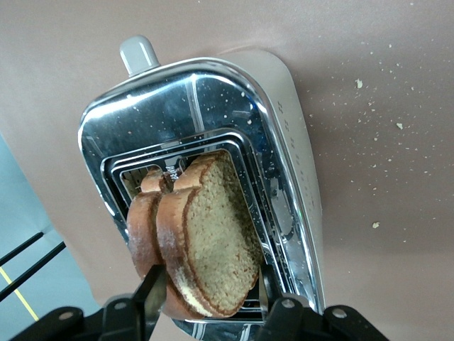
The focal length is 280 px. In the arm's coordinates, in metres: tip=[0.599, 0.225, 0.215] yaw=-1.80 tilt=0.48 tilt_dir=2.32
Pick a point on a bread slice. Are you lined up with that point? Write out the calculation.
Bread slice: pixel (207, 237)
Spot straight below the gripper: (220, 257)
Error right in the picture ≈ -0.008 m
Error up in the picture ≈ 0.016 m
Picture right, in the arm's axes = (cos(yaw), sin(yaw)) = (cos(-1.80), sin(-1.80)) = (-0.227, -0.974)
Picture up, in the arm's axes = (-sin(yaw), cos(yaw)) = (0.974, -0.227)
Move = error right * picture right + error up * picture up = -0.008 * (-0.227, -0.974) + 0.016 * (0.974, -0.227) = (0.017, 0.004) m
New position = tip + move = (0.599, 0.225) + (0.017, 0.004) = (0.616, 0.229) m
Length of the move = sqrt(0.017^2 + 0.004^2) = 0.017 m
Lined up (within 0.02 m)? 0.017 < 0.02, so yes
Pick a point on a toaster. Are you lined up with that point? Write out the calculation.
Toaster: pixel (232, 102)
Spot straight below the gripper: (220, 257)
Error right in the picture ≈ 0.002 m
Error up in the picture ≈ 0.095 m
Picture right, in the arm's axes = (cos(yaw), sin(yaw)) = (cos(-1.80), sin(-1.80)) = (-0.227, -0.974)
Picture up, in the arm's axes = (-sin(yaw), cos(yaw)) = (0.974, -0.227)
Move = error right * picture right + error up * picture up = 0.002 * (-0.227, -0.974) + 0.095 * (0.974, -0.227) = (0.092, -0.024) m
New position = tip + move = (0.599, 0.225) + (0.092, -0.024) = (0.691, 0.201) m
Length of the move = sqrt(0.092^2 + (-0.024)^2) = 0.095 m
Lined up (within 0.02 m)? 0.095 >= 0.02, so no
